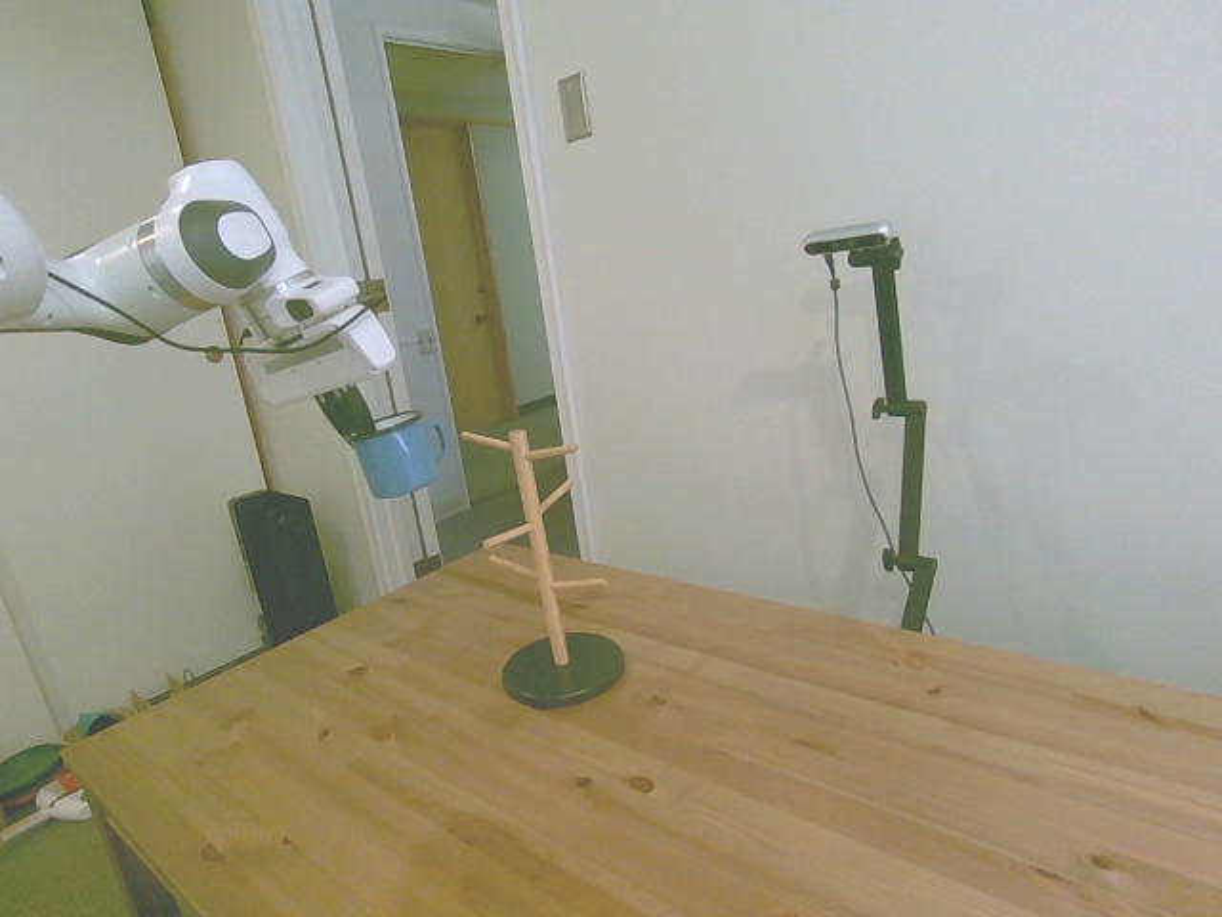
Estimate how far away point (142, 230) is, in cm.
68.3
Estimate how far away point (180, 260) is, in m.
0.67
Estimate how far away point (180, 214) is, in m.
0.67
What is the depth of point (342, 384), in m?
0.85
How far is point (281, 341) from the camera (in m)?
0.82
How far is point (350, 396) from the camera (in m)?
0.86
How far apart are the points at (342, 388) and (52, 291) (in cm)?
27.5
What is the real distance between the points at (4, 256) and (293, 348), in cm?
35.1
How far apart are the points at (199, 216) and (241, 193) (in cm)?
9.0
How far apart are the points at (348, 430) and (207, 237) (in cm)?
26.7
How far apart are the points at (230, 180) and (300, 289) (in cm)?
12.0
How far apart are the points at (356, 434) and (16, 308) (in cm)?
39.0
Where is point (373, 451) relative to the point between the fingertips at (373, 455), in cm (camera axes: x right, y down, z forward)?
0.4, -0.4, -1.1
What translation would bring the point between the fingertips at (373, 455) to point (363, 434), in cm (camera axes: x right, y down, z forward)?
-0.3, -2.4, -2.5
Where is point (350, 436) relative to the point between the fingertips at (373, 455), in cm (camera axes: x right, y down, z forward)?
-2.1, -2.2, -1.9
